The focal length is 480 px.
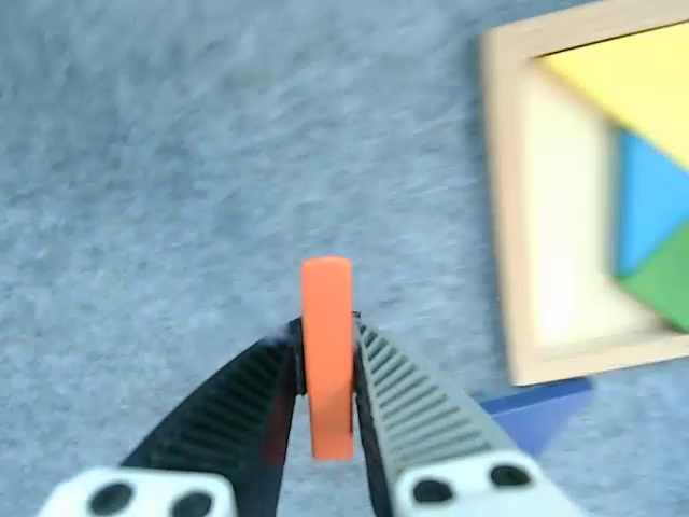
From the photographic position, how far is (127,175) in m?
0.161

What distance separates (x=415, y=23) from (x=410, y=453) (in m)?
0.118

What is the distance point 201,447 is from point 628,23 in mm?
151

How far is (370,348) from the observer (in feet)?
0.373

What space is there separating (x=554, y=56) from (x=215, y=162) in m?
0.107

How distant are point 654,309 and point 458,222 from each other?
0.075m

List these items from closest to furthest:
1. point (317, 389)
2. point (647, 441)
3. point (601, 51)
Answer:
point (317, 389)
point (601, 51)
point (647, 441)

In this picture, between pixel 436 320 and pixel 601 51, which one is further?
pixel 436 320

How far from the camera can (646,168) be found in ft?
0.486

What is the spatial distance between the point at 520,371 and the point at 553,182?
2.71 inches

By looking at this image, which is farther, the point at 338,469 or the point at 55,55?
the point at 338,469

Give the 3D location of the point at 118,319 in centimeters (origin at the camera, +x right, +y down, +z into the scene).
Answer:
(-8.5, 2.3, 18.2)

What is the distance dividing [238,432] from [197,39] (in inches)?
4.51

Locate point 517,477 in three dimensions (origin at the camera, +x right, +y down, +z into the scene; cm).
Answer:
(2.7, 3.5, 7.7)

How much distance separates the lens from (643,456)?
0.200 m

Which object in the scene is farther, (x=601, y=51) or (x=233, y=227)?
(x=233, y=227)

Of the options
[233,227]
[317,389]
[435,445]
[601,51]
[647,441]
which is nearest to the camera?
[435,445]

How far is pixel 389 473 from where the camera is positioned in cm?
7.7

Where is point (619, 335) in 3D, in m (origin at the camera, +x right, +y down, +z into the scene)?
(0.097, 0.028, 0.173)

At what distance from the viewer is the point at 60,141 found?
0.157 m

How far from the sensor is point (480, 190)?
160 millimetres

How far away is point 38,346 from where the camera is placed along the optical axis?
18.7 centimetres

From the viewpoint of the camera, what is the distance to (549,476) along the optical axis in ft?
0.673
